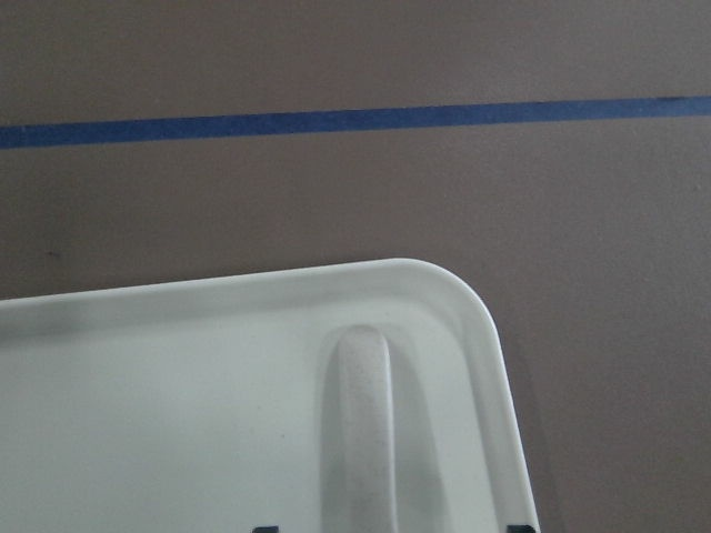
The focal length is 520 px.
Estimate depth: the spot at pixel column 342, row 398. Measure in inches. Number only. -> 7.2
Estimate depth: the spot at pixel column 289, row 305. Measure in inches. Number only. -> 7.5
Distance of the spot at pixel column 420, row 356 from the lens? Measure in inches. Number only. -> 7.4
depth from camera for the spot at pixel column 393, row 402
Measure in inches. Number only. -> 7.2
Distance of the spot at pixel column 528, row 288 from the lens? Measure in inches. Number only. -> 7.9
